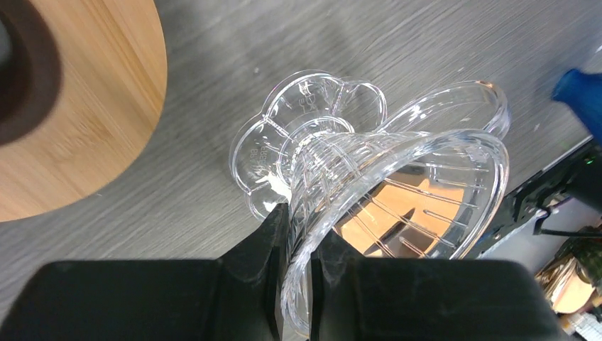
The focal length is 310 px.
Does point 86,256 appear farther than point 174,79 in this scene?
Yes

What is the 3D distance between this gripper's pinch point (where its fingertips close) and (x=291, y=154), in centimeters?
4.2

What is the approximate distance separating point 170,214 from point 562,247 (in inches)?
32.23

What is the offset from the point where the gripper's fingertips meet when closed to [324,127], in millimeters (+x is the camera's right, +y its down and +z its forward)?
(16, -44, 33)

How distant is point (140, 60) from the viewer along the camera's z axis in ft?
0.33

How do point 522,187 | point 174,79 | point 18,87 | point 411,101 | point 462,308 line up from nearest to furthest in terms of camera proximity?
point 462,308
point 18,87
point 174,79
point 411,101
point 522,187

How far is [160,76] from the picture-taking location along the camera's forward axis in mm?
106

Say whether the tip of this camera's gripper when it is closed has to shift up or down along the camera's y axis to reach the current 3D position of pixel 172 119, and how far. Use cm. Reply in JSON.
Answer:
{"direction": "up", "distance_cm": 4.2}

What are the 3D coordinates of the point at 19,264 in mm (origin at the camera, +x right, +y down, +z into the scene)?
(-137, 45, 148)

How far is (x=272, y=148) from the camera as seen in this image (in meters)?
0.17

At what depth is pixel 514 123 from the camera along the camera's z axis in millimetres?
285

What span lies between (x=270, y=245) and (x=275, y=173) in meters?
0.10

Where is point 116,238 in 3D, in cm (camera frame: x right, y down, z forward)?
(-10.0, 3.6, 16.4)

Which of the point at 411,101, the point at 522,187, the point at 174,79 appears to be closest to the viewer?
the point at 174,79

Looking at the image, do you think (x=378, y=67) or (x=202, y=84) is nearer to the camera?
(x=202, y=84)

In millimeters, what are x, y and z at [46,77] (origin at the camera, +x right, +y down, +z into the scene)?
(-77, -29, 92)

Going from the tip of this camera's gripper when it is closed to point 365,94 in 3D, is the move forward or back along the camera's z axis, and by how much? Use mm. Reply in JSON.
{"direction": "forward", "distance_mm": 35}

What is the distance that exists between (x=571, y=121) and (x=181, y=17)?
41.4 cm

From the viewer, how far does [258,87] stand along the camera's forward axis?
152 mm

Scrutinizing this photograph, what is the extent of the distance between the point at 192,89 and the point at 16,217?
0.267 ft

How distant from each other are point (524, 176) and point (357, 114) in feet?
0.99

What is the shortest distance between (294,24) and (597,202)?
0.46m

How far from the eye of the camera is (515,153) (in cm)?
32.1

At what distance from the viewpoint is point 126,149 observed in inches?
4.51

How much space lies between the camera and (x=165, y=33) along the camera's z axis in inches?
4.77

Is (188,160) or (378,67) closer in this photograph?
(188,160)

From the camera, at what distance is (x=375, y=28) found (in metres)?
0.16
